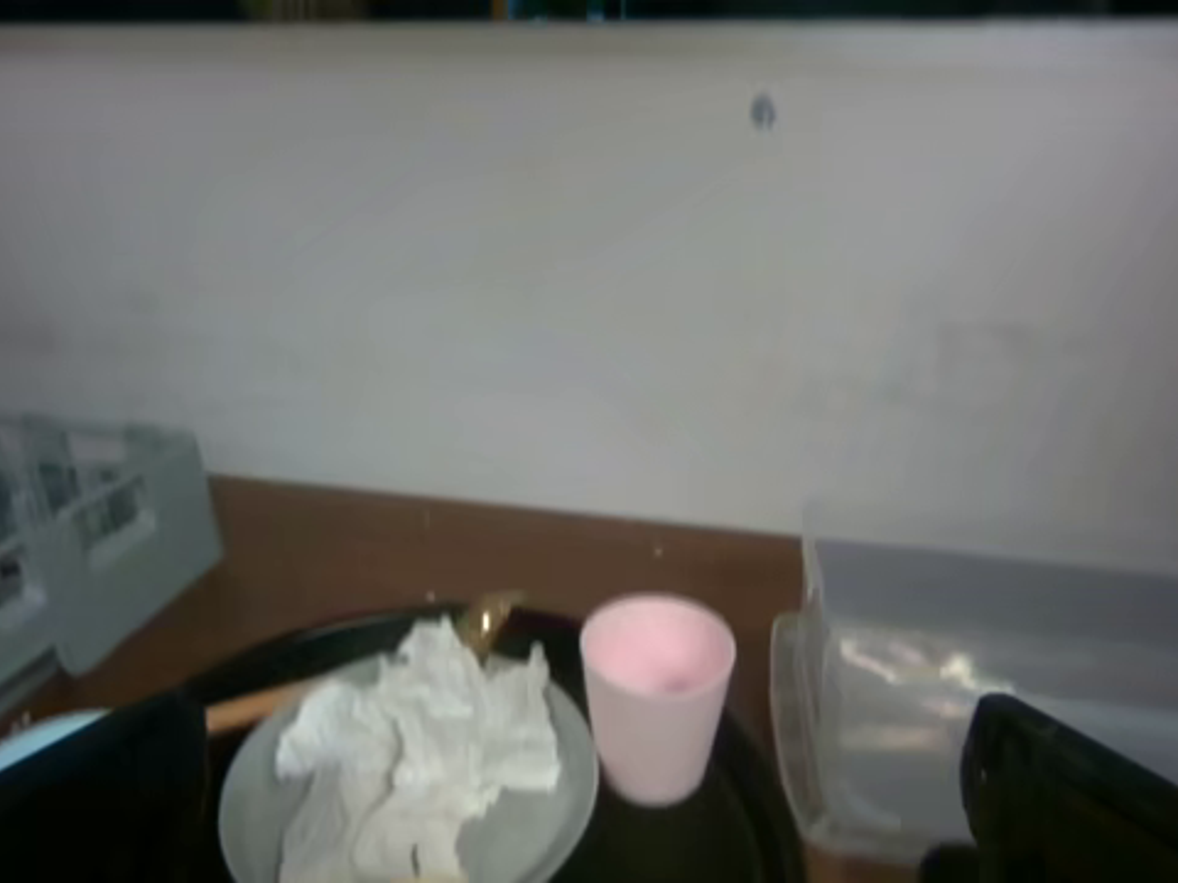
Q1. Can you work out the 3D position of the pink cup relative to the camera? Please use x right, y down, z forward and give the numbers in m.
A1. (0.040, 0.108, 0.433)

